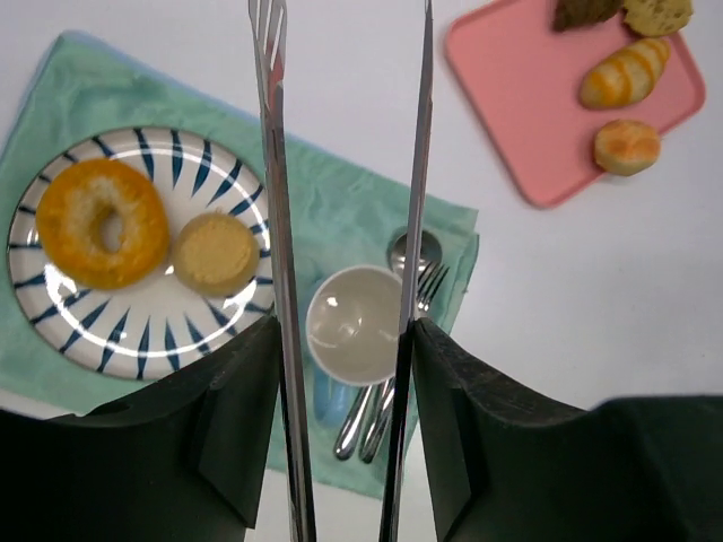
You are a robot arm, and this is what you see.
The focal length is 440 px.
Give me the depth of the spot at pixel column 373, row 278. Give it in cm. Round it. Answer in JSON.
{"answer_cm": 31}
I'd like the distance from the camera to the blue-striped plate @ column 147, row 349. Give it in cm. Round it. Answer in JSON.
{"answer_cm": 35}
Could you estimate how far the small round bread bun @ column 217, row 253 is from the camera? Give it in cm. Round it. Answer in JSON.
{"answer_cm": 33}
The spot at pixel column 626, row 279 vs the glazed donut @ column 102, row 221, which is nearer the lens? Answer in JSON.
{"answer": "glazed donut @ column 102, row 221"}
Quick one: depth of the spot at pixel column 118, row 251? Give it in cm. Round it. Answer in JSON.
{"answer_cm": 32}
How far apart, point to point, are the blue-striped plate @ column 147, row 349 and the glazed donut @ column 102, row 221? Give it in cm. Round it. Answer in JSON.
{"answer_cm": 10}
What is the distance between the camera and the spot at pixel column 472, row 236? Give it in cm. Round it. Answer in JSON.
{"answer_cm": 43}
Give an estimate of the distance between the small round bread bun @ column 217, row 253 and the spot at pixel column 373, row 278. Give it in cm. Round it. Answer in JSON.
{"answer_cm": 12}
